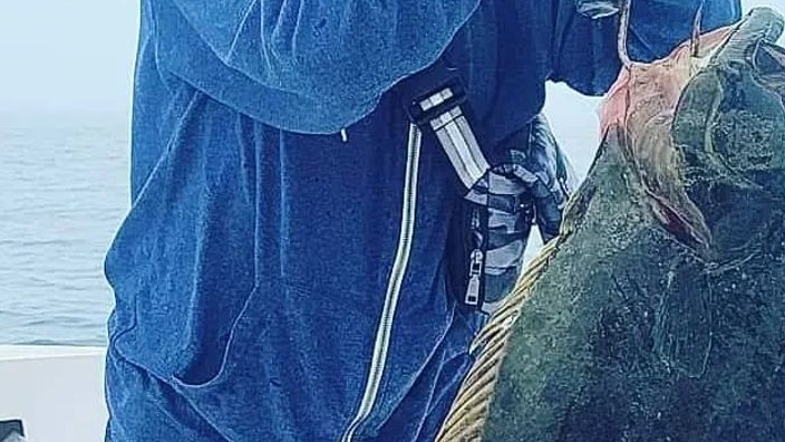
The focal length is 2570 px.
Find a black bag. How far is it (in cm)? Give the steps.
Pixel: (492, 190)
Edges: (445, 67), (517, 279)
Span in the image = √((517 - 445)² + (279 - 67)²) = 224 px
Real span ≈ 20.1 cm
Depth = focal length · real span / span in the image = 2570 · 20.1 / 224 = 230.6 cm
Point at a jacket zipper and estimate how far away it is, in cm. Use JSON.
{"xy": [387, 303], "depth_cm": 237.4}
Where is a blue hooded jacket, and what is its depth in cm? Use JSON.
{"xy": [333, 157], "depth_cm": 236.1}
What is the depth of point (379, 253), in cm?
237.3
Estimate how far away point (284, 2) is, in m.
2.056
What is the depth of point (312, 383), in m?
2.394
